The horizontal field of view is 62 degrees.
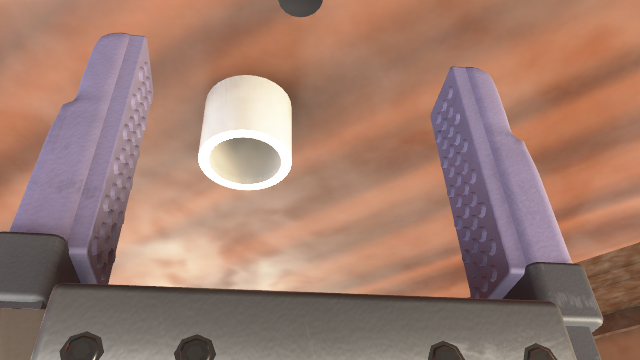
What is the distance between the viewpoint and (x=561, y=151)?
257mm

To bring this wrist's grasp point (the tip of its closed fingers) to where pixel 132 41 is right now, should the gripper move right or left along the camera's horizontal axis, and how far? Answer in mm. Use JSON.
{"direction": "left", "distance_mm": 35}

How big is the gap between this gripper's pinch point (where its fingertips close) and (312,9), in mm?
28

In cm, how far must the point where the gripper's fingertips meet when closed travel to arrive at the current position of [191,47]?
9.0

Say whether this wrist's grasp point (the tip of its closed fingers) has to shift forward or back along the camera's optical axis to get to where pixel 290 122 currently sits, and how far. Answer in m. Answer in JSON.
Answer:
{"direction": "forward", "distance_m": 0.089}

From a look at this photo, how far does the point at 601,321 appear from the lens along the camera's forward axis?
0.087m

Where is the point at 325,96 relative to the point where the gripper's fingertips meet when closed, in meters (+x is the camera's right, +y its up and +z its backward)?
(0.007, 0.011, -0.096)

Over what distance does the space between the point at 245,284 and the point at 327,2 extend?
212mm

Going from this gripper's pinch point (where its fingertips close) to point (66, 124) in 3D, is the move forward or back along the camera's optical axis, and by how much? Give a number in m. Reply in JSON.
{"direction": "back", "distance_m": 0.031}

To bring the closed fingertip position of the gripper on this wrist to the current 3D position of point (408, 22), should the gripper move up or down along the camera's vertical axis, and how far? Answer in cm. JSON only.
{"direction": "up", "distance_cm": 3.4}

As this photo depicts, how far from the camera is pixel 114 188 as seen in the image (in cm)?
9.5

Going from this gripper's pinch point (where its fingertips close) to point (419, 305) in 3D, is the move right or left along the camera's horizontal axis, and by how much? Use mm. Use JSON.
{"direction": "right", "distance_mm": 18}

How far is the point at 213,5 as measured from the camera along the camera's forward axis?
0.189m

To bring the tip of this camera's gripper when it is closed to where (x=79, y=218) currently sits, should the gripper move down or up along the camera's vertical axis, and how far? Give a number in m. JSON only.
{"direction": "down", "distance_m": 0.030}

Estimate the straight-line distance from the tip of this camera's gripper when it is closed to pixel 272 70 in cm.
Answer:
8.8

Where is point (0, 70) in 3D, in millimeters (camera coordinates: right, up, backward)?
(-123, 42, -208)

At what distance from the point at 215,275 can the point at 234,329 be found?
0.280 m

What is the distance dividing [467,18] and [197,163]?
136mm

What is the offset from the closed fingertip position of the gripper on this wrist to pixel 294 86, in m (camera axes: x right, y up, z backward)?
(-0.006, 0.014, -0.091)

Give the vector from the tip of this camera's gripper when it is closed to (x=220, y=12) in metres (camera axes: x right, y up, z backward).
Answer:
(-0.031, 0.035, -0.063)
